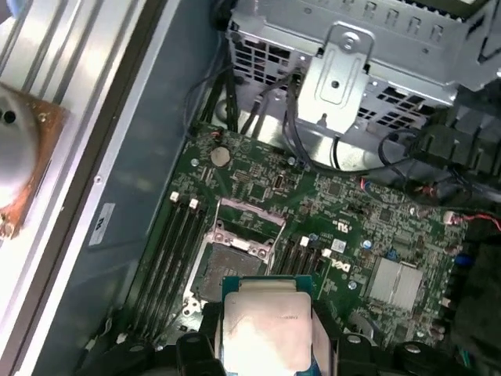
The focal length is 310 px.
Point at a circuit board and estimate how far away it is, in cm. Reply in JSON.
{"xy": [397, 266], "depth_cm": 30.7}
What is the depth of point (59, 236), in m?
0.171
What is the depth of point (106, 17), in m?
0.360
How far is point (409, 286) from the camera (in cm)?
30.4
